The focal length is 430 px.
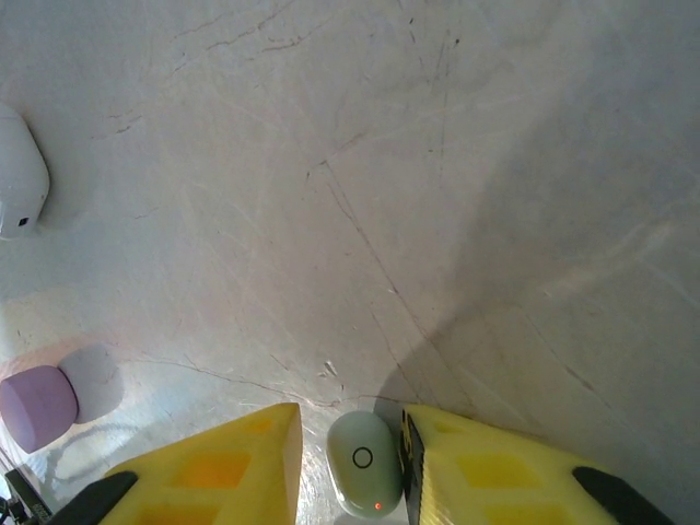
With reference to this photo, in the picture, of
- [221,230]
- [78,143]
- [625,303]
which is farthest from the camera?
[78,143]

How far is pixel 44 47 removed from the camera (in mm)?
149

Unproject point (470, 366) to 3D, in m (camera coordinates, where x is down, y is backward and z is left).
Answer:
(0.019, -0.079, -0.023)

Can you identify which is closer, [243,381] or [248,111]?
[248,111]

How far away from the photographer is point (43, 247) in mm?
208

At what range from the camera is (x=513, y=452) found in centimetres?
6.9

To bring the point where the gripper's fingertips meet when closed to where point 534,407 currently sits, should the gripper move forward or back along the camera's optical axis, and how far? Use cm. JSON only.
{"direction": "back", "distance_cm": 1.9}

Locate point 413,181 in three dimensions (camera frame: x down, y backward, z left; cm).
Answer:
(-1.5, -7.6, -1.2)

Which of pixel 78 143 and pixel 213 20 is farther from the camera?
pixel 78 143

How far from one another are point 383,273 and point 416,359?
0.019m

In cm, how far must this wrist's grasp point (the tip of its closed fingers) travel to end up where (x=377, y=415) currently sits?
0.8

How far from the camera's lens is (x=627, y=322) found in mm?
62

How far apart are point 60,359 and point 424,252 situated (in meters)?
0.245

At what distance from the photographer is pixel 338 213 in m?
0.089

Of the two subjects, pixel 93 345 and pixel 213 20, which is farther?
pixel 93 345

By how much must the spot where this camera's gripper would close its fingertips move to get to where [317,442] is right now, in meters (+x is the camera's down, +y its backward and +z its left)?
(0.013, -0.022, 0.009)

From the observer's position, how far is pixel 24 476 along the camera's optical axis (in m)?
0.426

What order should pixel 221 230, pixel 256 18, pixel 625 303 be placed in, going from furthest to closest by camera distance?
pixel 221 230 → pixel 256 18 → pixel 625 303

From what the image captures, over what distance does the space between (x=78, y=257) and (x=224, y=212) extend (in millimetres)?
110

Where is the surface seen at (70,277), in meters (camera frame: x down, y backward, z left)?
(0.006, -0.195, 0.126)

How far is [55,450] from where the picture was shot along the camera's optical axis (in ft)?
1.022

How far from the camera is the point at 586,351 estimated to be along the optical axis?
2.60 inches

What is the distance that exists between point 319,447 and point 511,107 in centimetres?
9.4

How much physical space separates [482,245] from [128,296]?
5.51 inches

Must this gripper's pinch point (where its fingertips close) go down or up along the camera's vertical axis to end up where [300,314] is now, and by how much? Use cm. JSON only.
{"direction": "up", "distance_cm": 2.3}

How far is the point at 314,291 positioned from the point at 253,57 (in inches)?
2.07

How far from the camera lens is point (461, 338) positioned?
7.9cm
